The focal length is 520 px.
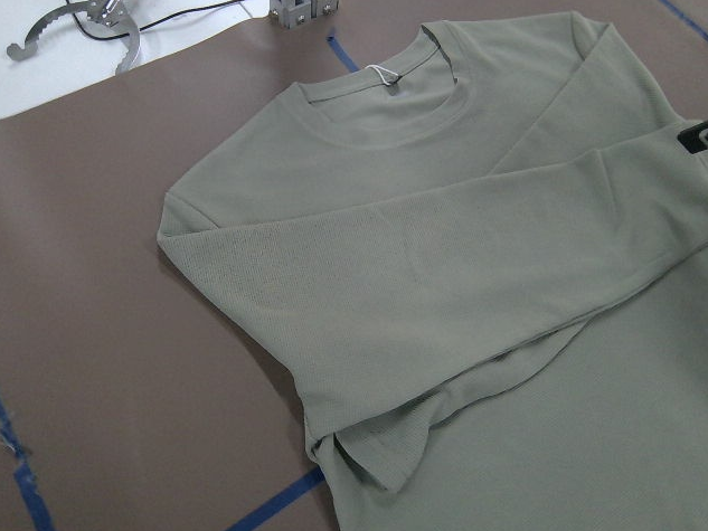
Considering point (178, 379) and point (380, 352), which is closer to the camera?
point (178, 379)

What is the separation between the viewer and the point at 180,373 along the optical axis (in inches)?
14.72

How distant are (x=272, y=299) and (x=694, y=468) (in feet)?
1.12

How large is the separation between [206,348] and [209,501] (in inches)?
4.12

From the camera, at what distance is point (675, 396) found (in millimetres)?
406

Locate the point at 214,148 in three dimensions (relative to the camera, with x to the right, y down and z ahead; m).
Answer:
(-0.124, -0.104, 0.462)

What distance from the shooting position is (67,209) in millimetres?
421

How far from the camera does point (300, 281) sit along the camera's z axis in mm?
415

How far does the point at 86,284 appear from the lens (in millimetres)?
395

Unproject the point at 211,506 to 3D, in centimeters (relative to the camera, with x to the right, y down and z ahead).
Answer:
(-9.3, 15.8, 33.9)

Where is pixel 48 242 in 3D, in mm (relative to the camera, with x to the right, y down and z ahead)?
(-239, -18, 407)

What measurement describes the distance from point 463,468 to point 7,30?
714 mm

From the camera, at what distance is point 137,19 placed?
2.185ft

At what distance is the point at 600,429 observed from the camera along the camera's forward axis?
389mm

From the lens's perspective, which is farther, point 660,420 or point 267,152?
point 267,152

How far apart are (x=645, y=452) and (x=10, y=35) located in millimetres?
800

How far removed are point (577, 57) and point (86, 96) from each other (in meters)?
0.50

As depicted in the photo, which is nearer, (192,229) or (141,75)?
(192,229)

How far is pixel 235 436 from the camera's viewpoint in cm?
35.9

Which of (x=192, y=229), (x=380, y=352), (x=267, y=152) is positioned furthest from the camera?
(x=267, y=152)

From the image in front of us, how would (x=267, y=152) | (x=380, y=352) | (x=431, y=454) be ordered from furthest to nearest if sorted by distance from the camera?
(x=267, y=152)
(x=380, y=352)
(x=431, y=454)

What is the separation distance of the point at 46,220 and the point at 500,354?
373 millimetres

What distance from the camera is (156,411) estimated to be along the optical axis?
360mm
